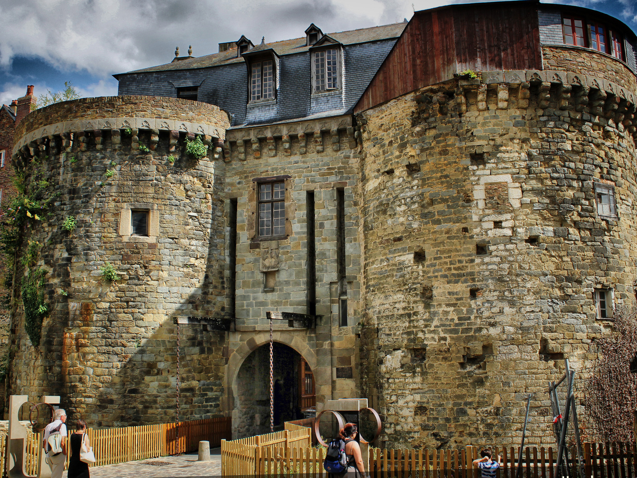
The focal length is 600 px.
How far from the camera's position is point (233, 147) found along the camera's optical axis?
18.7m

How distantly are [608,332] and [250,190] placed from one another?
10.6 meters

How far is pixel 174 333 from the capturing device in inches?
668

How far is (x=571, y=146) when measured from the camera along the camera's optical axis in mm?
14371

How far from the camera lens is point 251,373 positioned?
59.7 ft

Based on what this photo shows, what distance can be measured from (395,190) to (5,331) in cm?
2160

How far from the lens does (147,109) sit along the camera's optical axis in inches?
695

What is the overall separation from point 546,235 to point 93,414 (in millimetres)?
12604

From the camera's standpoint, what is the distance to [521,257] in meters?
13.6

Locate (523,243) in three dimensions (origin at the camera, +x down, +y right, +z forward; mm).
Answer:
(97, 4728, 13685)

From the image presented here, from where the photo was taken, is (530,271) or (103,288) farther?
(103,288)

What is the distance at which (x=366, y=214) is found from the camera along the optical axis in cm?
1630

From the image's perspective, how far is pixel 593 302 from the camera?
13.6 m

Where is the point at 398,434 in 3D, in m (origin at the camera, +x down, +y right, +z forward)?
(4.60, 1.88, 14.00)

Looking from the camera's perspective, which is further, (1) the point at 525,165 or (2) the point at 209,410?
(2) the point at 209,410

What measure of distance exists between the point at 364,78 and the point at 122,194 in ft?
26.3

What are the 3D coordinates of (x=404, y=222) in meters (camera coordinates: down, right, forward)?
(-0.42, 2.16, 14.93)

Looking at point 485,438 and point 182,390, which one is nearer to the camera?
point 485,438

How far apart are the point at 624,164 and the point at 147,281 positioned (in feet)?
43.2

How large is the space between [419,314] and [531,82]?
6.14m

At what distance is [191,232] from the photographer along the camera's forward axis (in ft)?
57.9
